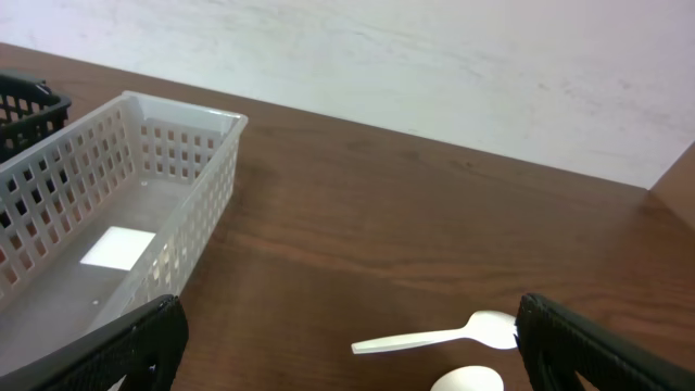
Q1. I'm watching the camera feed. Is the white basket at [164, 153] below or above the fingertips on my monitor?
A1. above

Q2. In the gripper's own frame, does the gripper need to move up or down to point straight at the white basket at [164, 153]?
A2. down

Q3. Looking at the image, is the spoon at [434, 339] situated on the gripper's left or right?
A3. right

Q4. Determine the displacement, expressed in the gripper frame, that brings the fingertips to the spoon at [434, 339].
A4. 74mm right, then 160mm down, then 144mm forward

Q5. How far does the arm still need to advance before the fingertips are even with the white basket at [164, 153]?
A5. about 274mm

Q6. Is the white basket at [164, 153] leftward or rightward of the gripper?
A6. left

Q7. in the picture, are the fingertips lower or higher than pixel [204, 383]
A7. higher

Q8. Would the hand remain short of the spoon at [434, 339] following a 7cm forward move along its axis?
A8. yep

